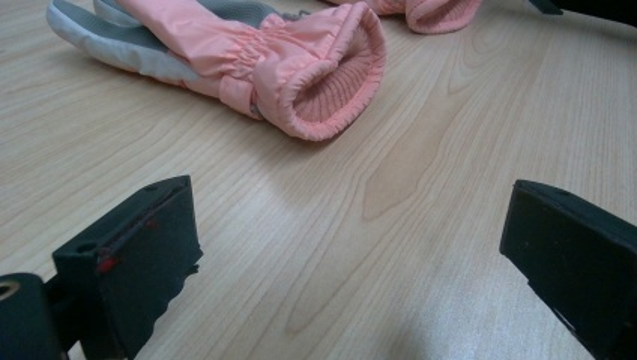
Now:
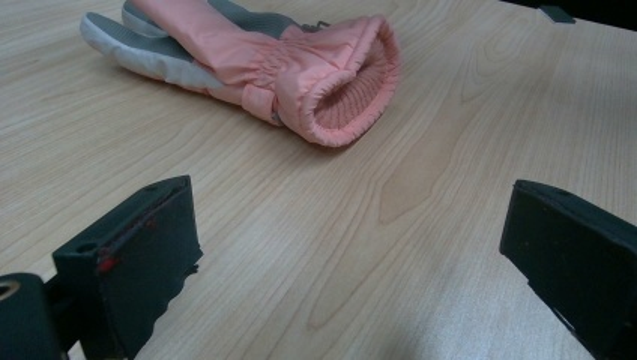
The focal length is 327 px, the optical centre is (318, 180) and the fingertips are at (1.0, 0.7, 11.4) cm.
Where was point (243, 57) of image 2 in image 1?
[219, 46]
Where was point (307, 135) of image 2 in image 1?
[287, 129]
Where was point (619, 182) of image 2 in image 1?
[607, 174]
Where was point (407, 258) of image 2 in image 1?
[392, 257]
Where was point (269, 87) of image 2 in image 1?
[247, 79]
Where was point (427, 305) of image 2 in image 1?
[412, 305]
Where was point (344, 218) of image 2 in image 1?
[327, 215]
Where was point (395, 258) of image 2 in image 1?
[379, 257]
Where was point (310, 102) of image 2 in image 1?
[288, 94]
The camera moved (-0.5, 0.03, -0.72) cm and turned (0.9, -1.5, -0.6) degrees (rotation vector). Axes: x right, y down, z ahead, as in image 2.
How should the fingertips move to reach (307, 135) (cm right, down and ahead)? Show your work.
In image 1: (287, 129)
Lens distortion: small
Corrected for the turn = (287, 129) rotated by (-0.9, 1.5, 0.6) degrees = (296, 134)
Parallax in x = 296 - 307 = -11 px
Pixels from centre = 296 - 318 = -22 px
Depth = (focal length · move right - pixels from centre · move ahead) / parallax = (327 · (-0.5) - (-22) · (-0.72)) / (-11) = (-163.5 - 15.84) / (-11) = -179.34 / (-11) = 16.3 cm
Right of the camera = (x - centre x) · depth / focal length = (307 - 318) · 16.3 / 327 = -0.5 cm
Down from the camera = (y - centre y) · depth / focal length = (135 - 180) · 16.3 / 327 = -2.2 cm
Offset = (right, down, depth) - fingertips = (-0.5, -2.2, 16.3) - (1.0, 0.7, 11.4) = (-1.5, -2.9, 4.9) cm
Between the fingers? no
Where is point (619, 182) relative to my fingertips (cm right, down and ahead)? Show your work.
In image 1: (607, 174)
Lens distortion: small
Corrected for the turn = (607, 174) rotated by (-0.9, 1.5, 0.6) degrees = (623, 182)
Parallax in x = 623 - 619 = 4 px, too small to triangulate
Depth by eye ≈ 18.1 cm
Right of the camera = (x - centre x) · depth / focal length = (619 - 318) · 18.1 / 327 = 16.7 cm
Down from the camera = (y - centre y) · depth / focal length = (182 - 180) · 18.1 / 327 = 0.1 cm
Offset = (right, down, depth) - fingertips = (16.7, 0.1, 18.1) - (1.0, 0.7, 11.4) = (15.7, -0.6, 6.7) cm
Between the fingers? no
